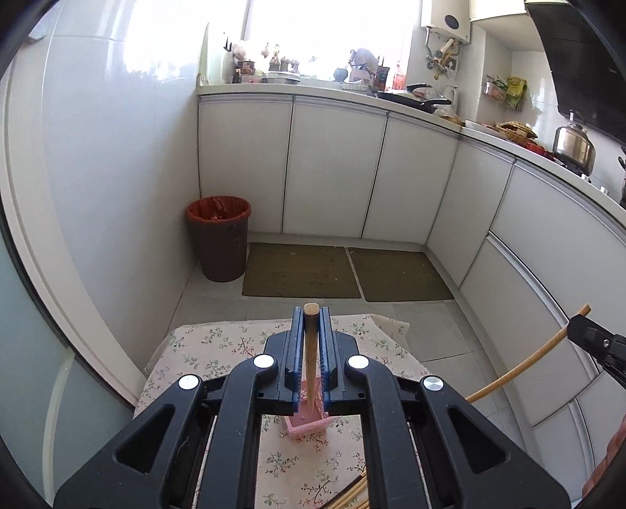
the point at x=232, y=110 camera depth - 80.5 cm
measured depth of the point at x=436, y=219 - 117.8 cm
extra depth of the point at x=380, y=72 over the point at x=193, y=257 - 15.2 cm
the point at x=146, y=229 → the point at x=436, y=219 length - 130.1 cm
